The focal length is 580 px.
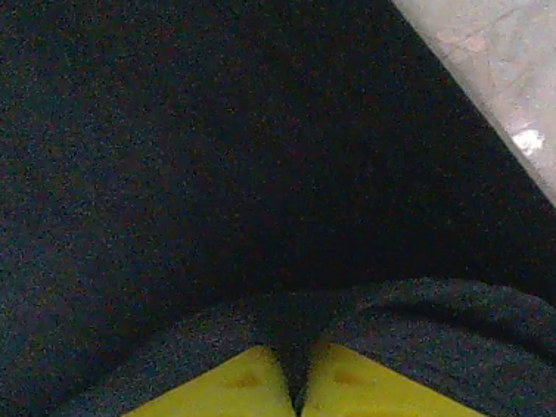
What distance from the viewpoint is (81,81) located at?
0.400ft

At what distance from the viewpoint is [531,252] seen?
0.439 ft

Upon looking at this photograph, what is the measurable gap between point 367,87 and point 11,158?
8.4 cm

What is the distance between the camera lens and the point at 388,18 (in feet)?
0.354

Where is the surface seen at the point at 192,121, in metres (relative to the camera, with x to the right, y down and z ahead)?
(-0.019, -0.019, 0.125)

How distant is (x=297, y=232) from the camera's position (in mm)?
138

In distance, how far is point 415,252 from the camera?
138 mm

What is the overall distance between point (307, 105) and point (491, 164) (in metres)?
0.042

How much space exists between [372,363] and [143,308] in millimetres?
89

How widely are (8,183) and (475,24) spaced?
0.111 m

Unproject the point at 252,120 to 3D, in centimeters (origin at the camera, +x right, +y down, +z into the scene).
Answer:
(-0.5, -1.9, 12.3)

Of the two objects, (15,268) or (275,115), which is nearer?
(275,115)

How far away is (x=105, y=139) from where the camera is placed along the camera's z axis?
130mm

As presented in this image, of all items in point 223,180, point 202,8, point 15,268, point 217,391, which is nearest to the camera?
point 217,391

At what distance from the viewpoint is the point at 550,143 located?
120mm

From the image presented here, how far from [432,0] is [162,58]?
0.055 meters

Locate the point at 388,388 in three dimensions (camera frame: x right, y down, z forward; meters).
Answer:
(0.014, 0.023, 0.077)

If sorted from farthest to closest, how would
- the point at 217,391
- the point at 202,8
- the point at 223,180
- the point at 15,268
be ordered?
1. the point at 15,268
2. the point at 223,180
3. the point at 202,8
4. the point at 217,391

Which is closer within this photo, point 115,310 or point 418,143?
point 418,143

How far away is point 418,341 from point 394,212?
0.031m

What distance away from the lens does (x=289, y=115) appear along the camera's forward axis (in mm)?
122

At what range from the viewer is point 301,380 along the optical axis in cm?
8.0

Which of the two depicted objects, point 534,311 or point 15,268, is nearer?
point 534,311
